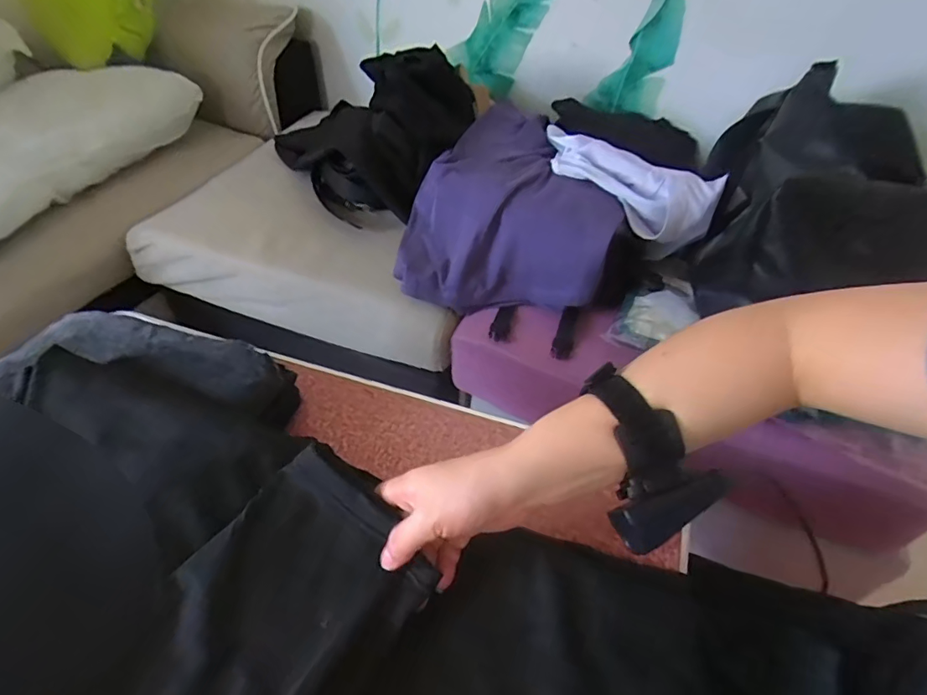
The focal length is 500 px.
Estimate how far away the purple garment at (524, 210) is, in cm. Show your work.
Opposite edges: (406, 226), (626, 225)
Physical size ≈ 32.1 cm
Size in the image = √((626 - 406)² + (226 - 225)²) = 220 px
Distance from the camera = focal length · physical size / size in the image = 500 · 32.1 / 220 = 73.0 cm
